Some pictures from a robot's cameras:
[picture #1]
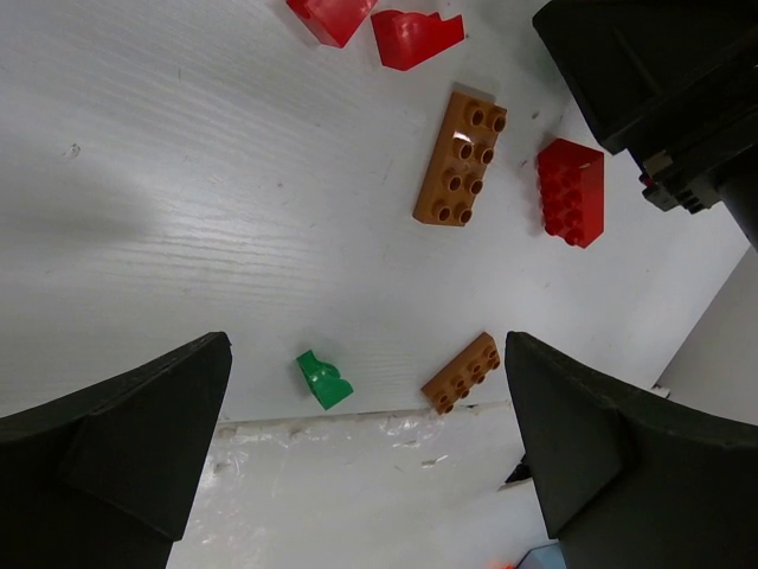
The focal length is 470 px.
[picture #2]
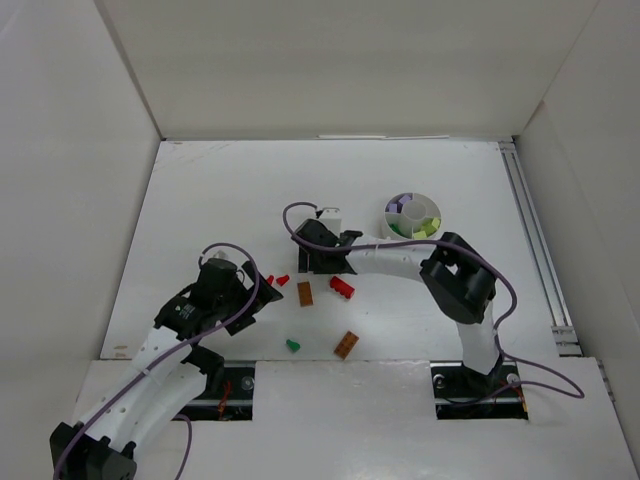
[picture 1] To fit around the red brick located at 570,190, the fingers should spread 3.6 cm.
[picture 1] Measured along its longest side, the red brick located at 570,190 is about 6.7 cm.
